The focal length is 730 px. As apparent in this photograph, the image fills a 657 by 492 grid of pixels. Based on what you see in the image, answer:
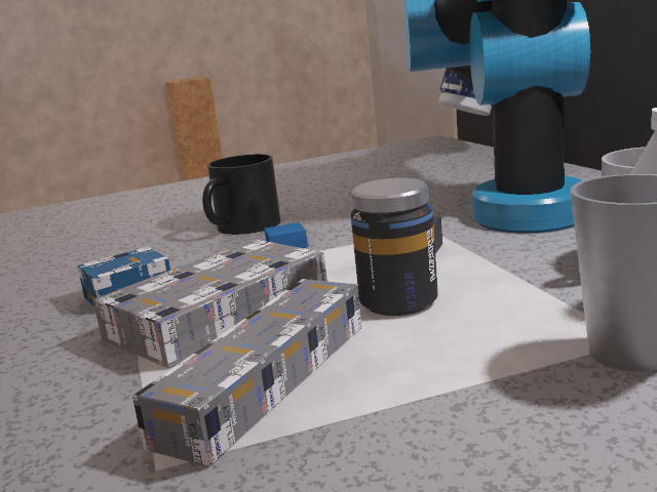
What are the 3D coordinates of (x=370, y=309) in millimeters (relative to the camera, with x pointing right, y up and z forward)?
(33, -51, 586)

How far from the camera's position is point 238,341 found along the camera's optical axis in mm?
476

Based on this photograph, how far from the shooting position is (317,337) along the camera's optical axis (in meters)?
0.51

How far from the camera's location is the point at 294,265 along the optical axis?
0.61 metres

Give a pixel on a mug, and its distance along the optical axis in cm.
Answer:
[241,194], 84.2 cm

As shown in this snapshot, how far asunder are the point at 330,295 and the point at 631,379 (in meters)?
0.21

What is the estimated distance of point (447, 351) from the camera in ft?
1.69

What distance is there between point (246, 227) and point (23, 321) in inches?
11.04

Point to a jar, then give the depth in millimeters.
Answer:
[394,246], 558 millimeters

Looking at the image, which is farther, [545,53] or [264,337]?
[545,53]

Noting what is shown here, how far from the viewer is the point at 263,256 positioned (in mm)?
644

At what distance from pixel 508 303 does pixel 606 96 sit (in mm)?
535

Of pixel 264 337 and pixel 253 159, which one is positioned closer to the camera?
pixel 264 337

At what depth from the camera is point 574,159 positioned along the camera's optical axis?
3.543 feet

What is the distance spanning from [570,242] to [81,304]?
471mm

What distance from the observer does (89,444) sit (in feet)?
1.47

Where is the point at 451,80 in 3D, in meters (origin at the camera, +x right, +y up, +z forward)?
(0.182, 0.246, 1.079)

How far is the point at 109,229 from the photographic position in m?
0.95

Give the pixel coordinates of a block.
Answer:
[287, 235]

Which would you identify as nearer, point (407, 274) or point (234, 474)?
point (234, 474)

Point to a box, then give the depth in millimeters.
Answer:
(245, 371), 435 millimeters
